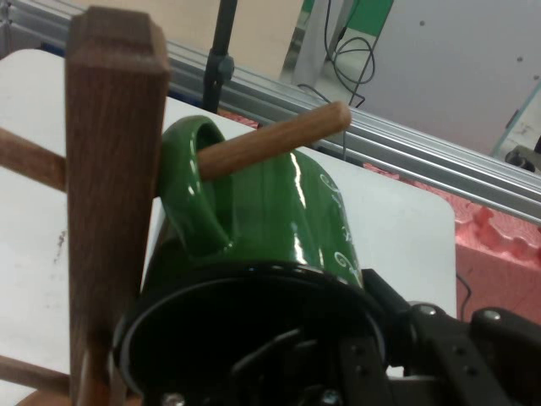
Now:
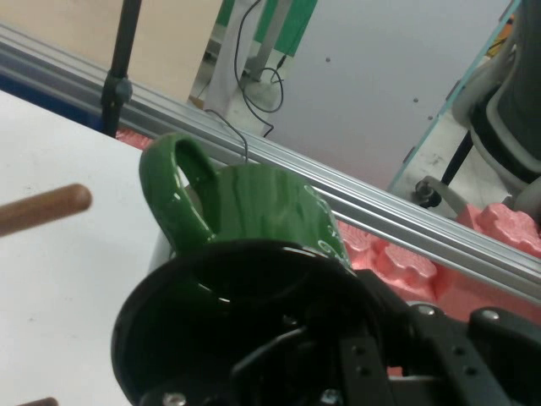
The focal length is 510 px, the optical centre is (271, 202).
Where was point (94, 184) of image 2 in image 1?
hidden
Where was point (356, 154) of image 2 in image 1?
[452, 121]
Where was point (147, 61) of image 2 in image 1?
[240, 41]
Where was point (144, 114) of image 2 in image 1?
[240, 93]
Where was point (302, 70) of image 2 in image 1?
[393, 38]
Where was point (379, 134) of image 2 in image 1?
[477, 99]
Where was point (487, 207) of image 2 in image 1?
out of view
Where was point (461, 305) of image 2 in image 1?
out of view
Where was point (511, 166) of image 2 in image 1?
out of view
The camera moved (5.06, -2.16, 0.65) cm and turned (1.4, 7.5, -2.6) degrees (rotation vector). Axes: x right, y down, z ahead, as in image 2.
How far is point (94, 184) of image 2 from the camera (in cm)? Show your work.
In image 1: hidden, so can't triangulate
Estimated depth ≈ 58.2 cm
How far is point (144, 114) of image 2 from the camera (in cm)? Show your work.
In image 1: (240, 93)
Lens distortion: small
With the camera's turn undone = (240, 93) rotated by (-1.4, -7.5, 2.6) degrees = (177, 102)
Shift in x = 177 - 144 = 33 px
Pixels from centre = 177 - 271 = -94 px
Depth = (focal length · move right - pixels from centre · move ahead) / shift = (510 · 5.06 - (-94) · 0.65) / 33 = (2580.6 - (-61.1)) / 33 = 2641.7 / 33 = 80.1 cm
